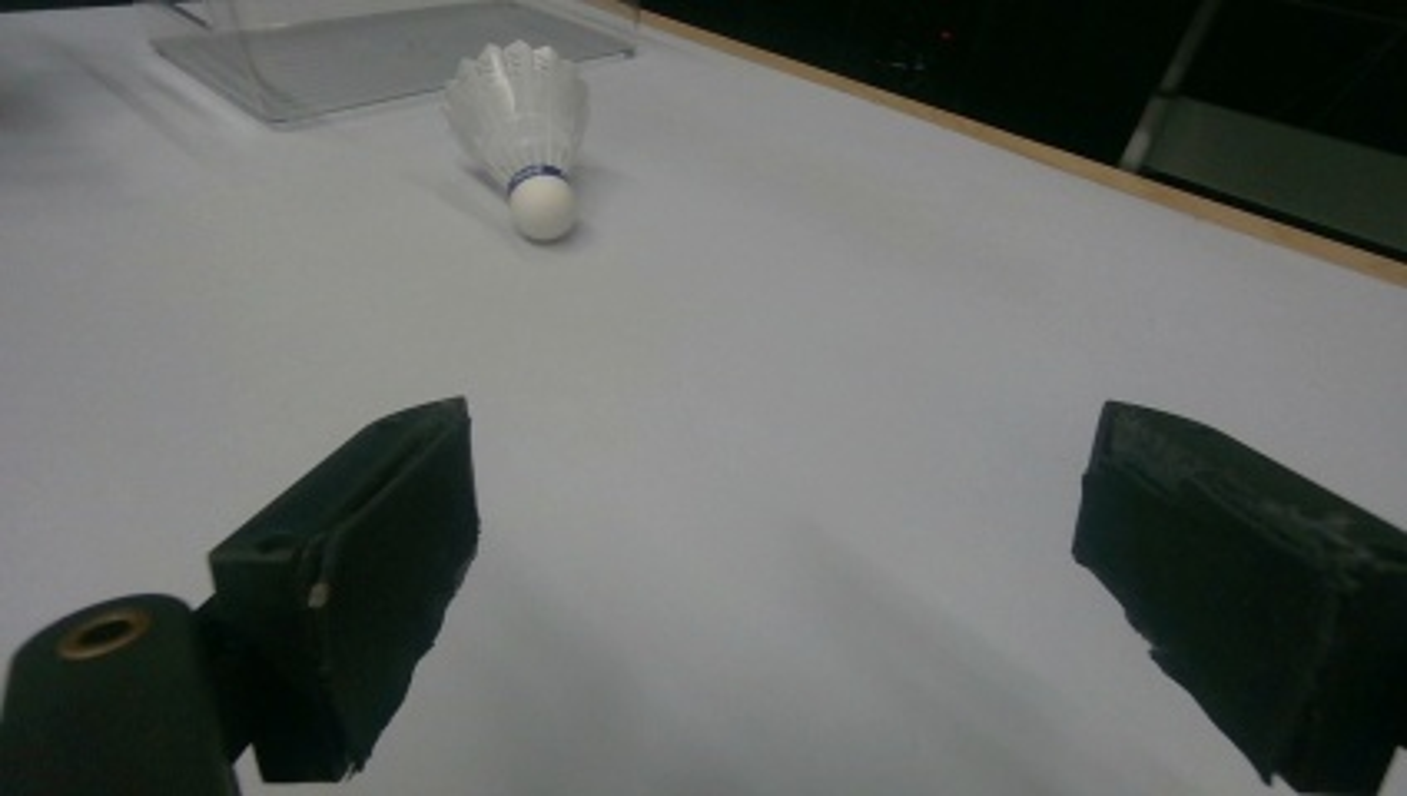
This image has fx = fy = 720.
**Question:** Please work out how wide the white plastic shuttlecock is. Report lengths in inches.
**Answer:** 2.0 inches.

